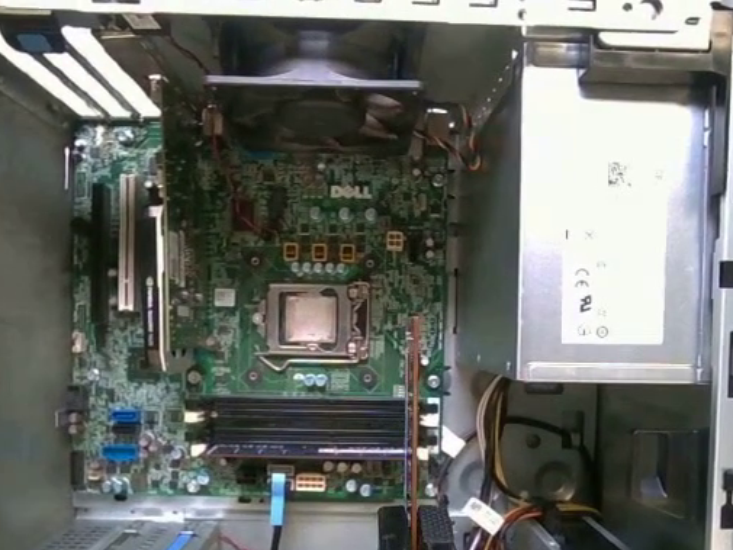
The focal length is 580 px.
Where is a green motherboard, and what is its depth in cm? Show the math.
Position in the image: (301, 259)
Edges: (74, 299), (444, 312)
Size in the image = sqrt((444 - 74)**2 + (312 - 299)**2) = 370 px
Actual size ~ 24.3 cm
Distance from the camera = focal length * actual size / size in the image = 580 * 24.3 / 370 = 38.1 cm
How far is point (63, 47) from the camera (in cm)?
24.9
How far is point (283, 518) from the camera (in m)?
0.398
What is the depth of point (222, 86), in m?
0.234
